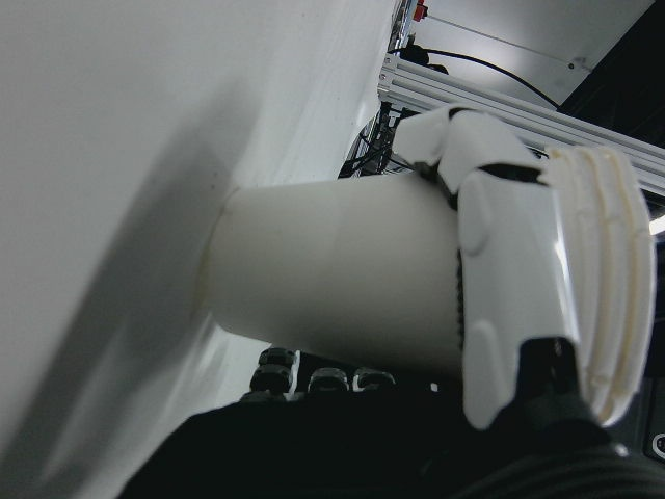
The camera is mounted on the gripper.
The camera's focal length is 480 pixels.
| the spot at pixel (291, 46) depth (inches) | 6.9 |
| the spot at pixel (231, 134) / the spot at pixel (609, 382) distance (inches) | 4.5 |
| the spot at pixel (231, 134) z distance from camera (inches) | 5.6 |
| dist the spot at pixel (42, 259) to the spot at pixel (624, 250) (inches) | 4.1 |
